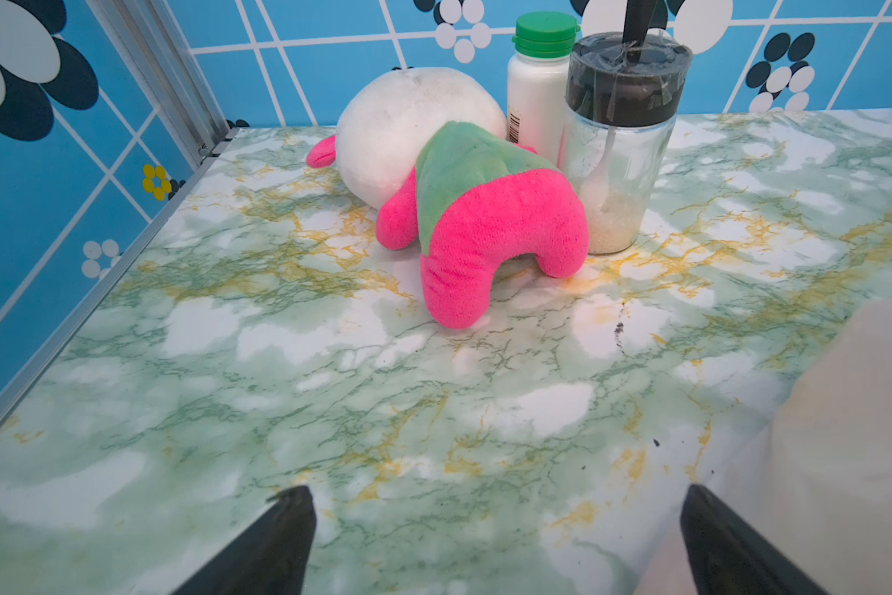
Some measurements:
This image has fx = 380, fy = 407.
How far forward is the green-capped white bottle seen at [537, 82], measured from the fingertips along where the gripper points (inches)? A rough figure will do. Around 9 inches to go.
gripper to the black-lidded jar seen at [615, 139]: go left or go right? Right!
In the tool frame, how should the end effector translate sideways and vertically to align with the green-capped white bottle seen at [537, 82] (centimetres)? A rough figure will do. It's 3 centimetres to the right and 9 centimetres up in the gripper's frame.
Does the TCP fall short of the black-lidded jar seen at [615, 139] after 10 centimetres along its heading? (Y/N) Y
